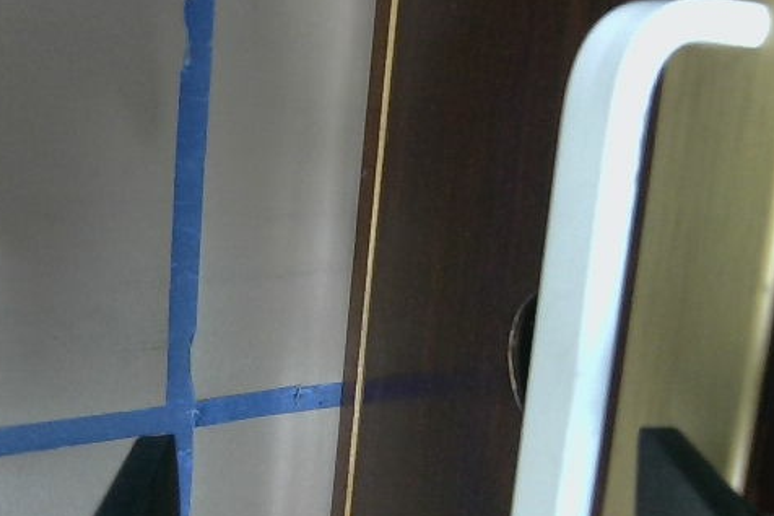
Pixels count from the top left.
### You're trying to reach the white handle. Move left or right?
right

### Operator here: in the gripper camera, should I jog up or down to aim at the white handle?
up

